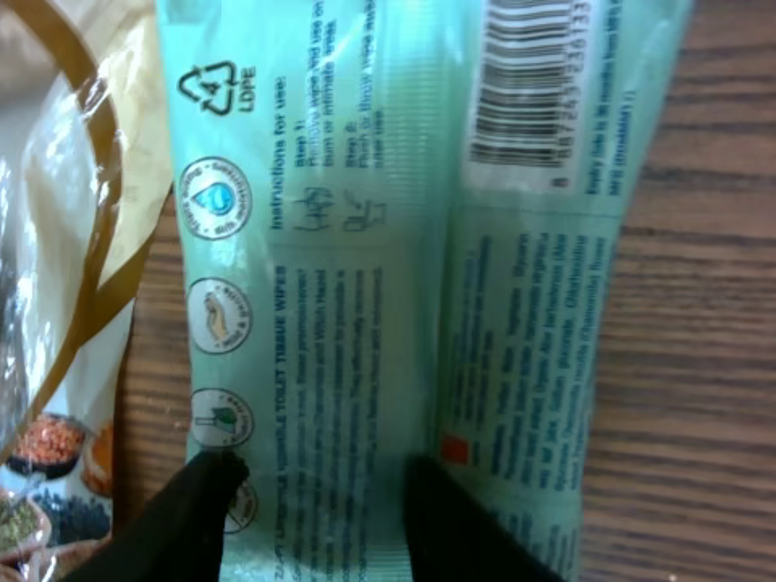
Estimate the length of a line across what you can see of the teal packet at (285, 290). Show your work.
Physical size ≈ 4.1 cm
Opposite edges: (186, 290), (440, 290)
Size in pixels = 440 - 186 = 254 px
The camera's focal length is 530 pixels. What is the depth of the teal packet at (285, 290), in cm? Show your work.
Distance = focal length × physical size / size in pixels = 530 × 4.1 / 254 = 8.6 cm
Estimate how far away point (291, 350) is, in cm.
8.4
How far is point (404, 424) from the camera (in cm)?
8.4
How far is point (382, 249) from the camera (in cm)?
8.1
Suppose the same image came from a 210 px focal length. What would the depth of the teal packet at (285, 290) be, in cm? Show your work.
Distance = focal length × physical size / size in pixels = 210 × 4.1 / 254 = 3.4 cm
